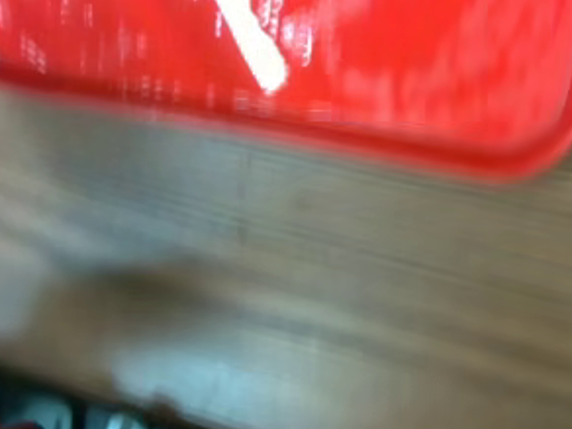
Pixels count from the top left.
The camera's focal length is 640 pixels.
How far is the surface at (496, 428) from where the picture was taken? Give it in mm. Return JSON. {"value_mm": 348}
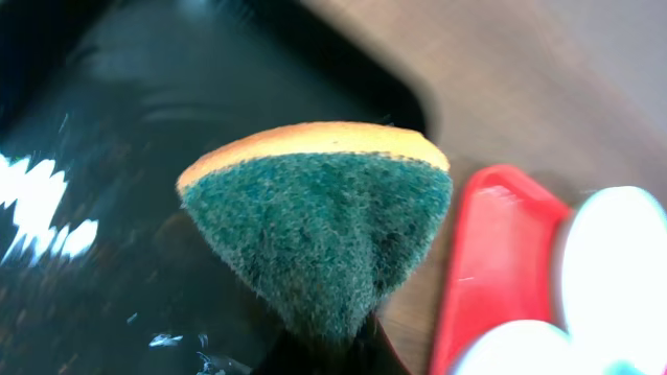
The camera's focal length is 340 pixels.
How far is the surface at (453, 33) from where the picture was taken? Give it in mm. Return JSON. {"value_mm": 299}
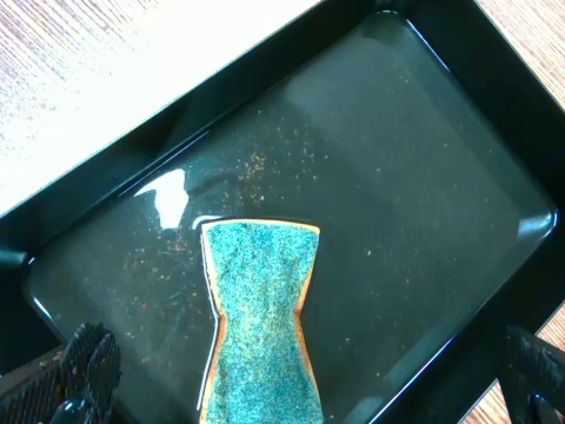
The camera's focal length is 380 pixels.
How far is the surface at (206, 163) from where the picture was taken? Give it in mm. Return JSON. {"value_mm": 203}
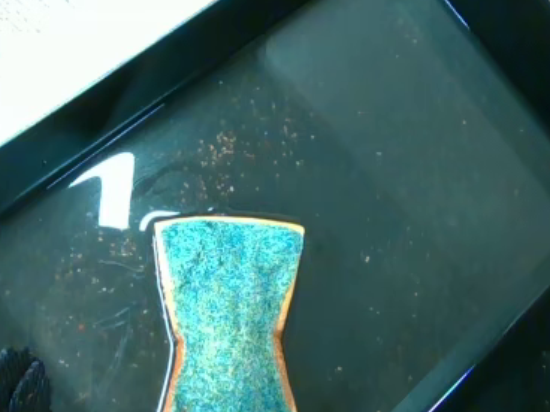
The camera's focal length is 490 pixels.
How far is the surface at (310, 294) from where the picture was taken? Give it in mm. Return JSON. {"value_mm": 202}
